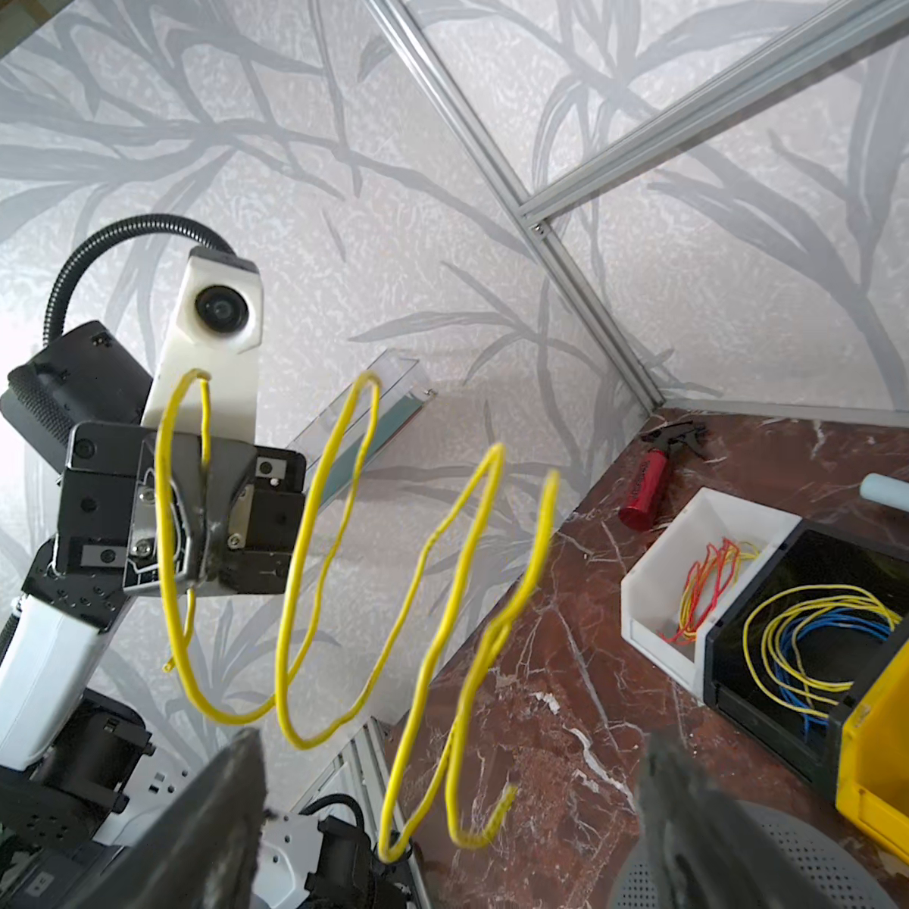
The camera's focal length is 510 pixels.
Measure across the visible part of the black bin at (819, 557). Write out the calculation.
Real size ≈ 17.9 cm
Opposite edges: (758, 740), (866, 540)
Apparent size = √((866 − 758)² + (740 − 540)²) = 227 px
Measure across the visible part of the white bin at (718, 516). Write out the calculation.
Real size ≈ 18.7 cm
Opposite edges: (650, 659), (740, 498)
Apparent size = √((740 − 650)² + (659 − 498)²) = 184 px
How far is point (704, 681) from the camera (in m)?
0.471
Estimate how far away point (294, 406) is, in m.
0.768
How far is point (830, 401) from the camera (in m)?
0.664
